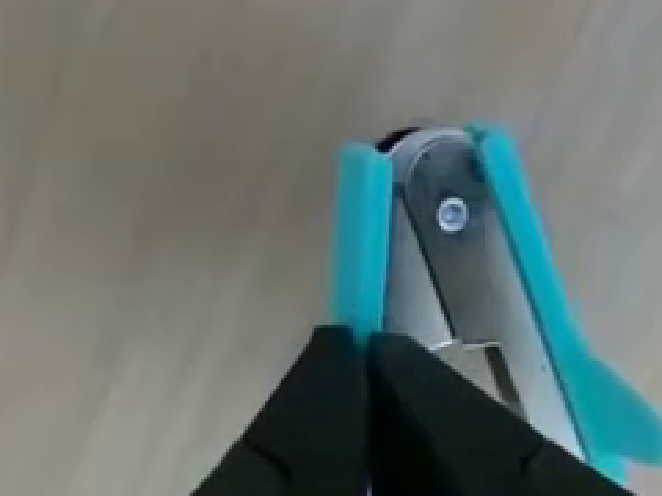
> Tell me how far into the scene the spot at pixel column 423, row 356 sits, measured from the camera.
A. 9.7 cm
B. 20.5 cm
A
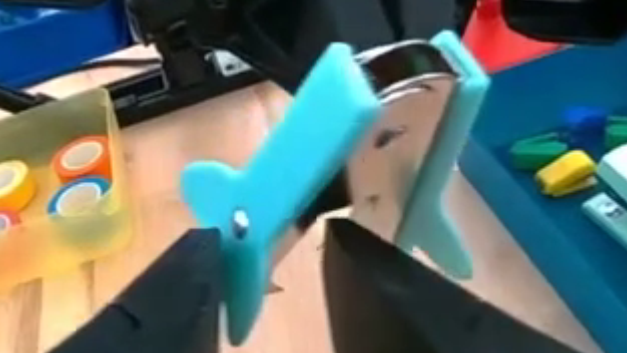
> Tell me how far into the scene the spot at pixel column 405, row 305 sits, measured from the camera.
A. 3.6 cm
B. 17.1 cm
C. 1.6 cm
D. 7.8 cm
D
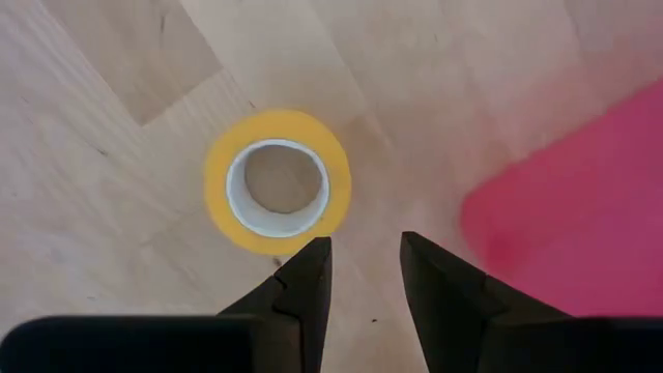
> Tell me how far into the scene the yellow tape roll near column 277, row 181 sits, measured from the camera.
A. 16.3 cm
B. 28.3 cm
A
